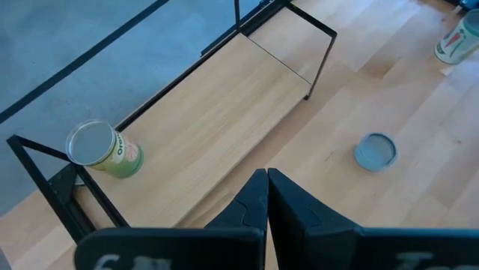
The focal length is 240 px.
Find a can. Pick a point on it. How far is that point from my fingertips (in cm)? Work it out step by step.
Where the fingertips would meet: at (264, 180), depth: about 11.0 cm
Can: at (100, 149), depth: about 33.8 cm
Forward = object depth - fingertip depth = 33.8 - 11.0 = 22.8 cm
Right of the fingertips: about -20.8 cm
Down from the fingertips: about -0.2 cm
Total distance = sqrt(forward^2 + right^2 + down^2) = sqrt(22.8^2 + (-20.8)^2 + (-0.2)^2) = 30.9 cm
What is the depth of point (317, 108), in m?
0.501
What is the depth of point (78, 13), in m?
1.804
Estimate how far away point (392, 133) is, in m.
0.476
